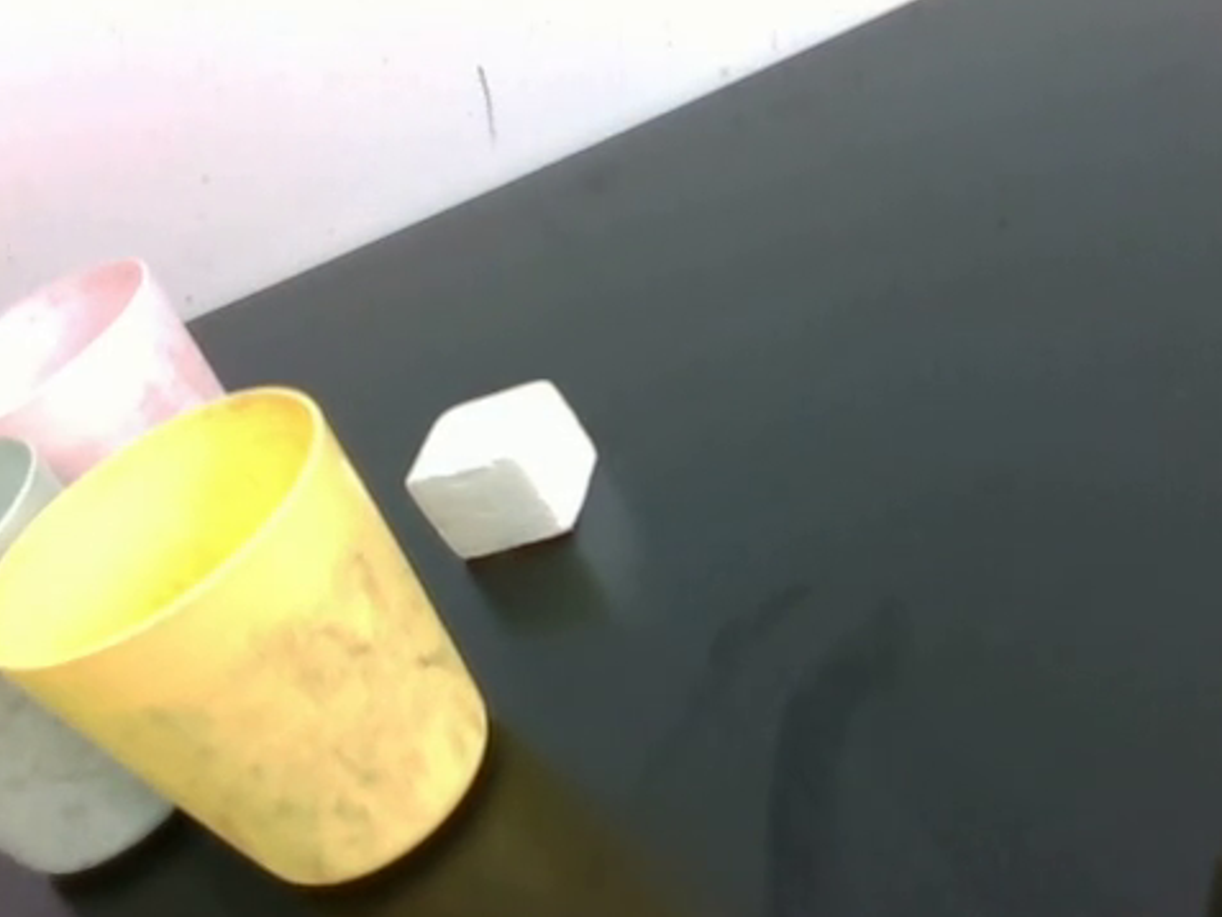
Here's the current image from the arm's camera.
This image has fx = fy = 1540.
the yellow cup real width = 5.6 centimetres.
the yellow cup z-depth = 23.5 centimetres.
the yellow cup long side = 8.8 centimetres.
